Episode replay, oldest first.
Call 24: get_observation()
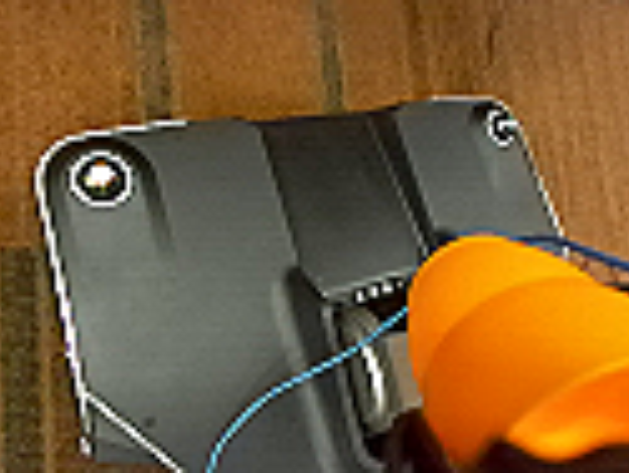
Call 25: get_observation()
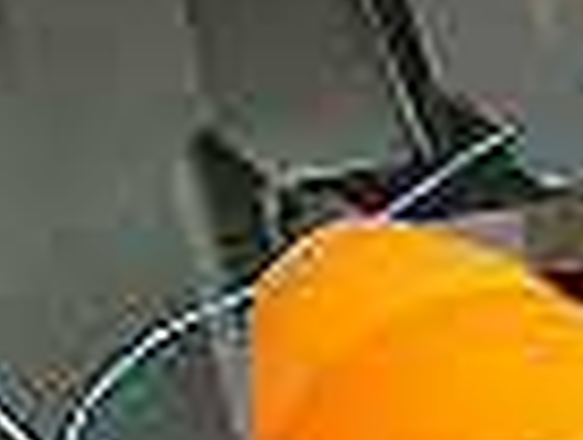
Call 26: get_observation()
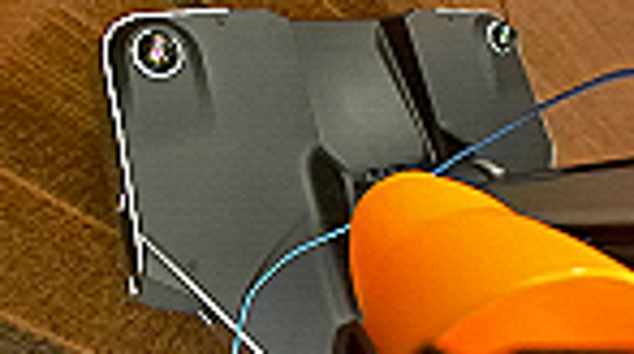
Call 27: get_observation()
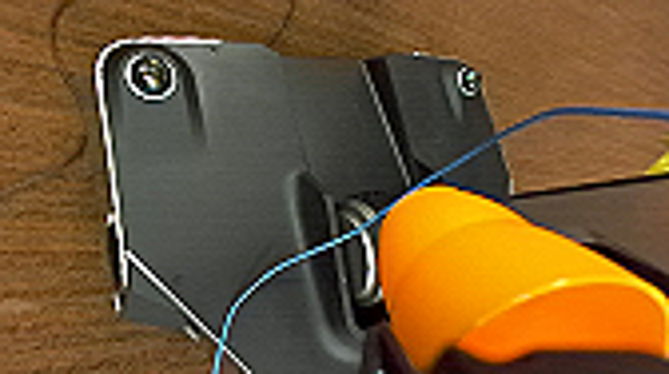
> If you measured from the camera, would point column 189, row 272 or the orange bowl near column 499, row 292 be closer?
the orange bowl near column 499, row 292
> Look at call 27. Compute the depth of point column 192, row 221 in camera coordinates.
15.8 in
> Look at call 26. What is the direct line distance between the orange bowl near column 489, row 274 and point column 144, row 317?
25.7 in
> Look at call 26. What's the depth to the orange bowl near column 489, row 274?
4.7 in
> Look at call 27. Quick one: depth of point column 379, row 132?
23.7 in
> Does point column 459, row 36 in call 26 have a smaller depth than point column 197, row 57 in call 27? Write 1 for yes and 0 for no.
0
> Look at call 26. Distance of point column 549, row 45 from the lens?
44.6 in
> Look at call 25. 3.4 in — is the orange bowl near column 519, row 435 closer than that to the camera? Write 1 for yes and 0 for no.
0
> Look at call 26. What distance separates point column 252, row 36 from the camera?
18.2 in
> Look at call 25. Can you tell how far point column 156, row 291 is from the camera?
15.8 in
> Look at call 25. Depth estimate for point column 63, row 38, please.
16.1 in
